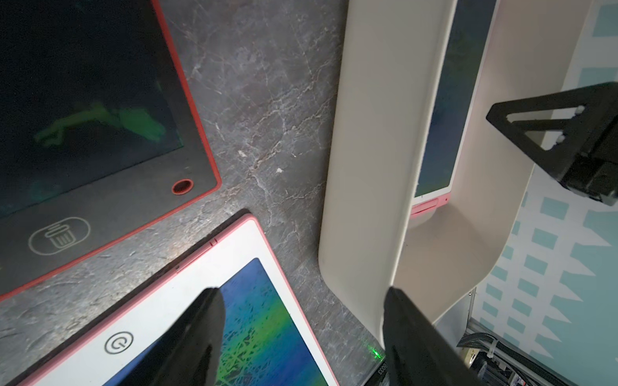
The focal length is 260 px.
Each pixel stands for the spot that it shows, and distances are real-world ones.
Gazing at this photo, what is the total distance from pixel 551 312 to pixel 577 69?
0.43 meters

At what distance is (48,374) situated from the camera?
115 millimetres

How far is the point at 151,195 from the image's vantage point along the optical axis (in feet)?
0.41

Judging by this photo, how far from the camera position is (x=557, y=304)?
0.52 m

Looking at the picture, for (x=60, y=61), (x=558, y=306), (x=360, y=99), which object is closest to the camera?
(x=60, y=61)

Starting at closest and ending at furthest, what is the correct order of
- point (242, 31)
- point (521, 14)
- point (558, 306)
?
1. point (242, 31)
2. point (521, 14)
3. point (558, 306)

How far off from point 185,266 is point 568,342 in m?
0.75

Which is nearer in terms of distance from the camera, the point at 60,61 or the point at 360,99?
the point at 60,61

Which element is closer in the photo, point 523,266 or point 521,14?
point 521,14

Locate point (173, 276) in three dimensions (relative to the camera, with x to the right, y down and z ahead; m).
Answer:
(-0.076, 0.043, 0.143)

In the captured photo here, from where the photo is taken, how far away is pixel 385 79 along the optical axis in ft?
0.49

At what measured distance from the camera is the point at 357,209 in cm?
17.4

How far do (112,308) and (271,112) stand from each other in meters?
0.13

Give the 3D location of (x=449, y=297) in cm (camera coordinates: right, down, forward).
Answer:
(13.4, 9.4, 25.9)

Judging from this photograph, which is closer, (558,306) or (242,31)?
(242,31)

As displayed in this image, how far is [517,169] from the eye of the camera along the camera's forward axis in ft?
0.98

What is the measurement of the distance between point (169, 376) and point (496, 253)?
0.35 metres

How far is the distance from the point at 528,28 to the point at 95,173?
15.30 inches

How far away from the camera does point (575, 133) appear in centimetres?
22.0

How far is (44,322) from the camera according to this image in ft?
0.36

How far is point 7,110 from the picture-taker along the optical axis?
0.09 m

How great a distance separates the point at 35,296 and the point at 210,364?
0.09m

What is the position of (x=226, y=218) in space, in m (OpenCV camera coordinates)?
(-0.050, 0.014, 0.156)
